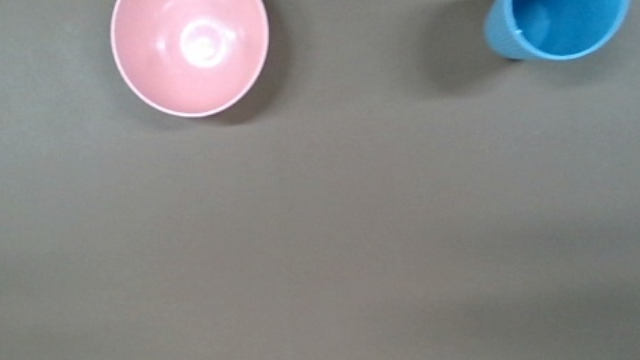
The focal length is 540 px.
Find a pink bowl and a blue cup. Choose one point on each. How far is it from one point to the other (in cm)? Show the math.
Pink bowl: pixel (188, 31), depth ≈ 49.9 cm
Blue cup: pixel (562, 3), depth ≈ 44.5 cm
Offset in the image plane ≈ 31.8 cm
Depth offset = 49.9 − 44.5 = 5.4 cm
Distance = √(offset in the image plane² + depth offset²) = √(31.8² + 5.4²) = 32.3 cm
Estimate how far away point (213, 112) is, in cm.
46.7
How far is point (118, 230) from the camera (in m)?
0.548
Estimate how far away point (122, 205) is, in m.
0.543
